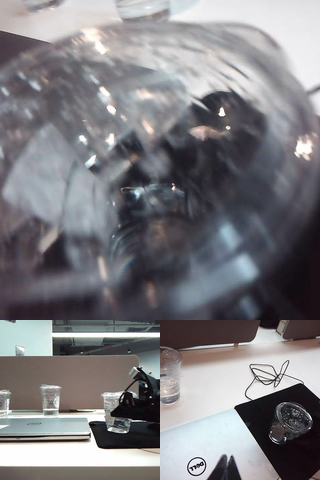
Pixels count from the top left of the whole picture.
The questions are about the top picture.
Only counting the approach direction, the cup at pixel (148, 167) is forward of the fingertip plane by 10 centimeters.
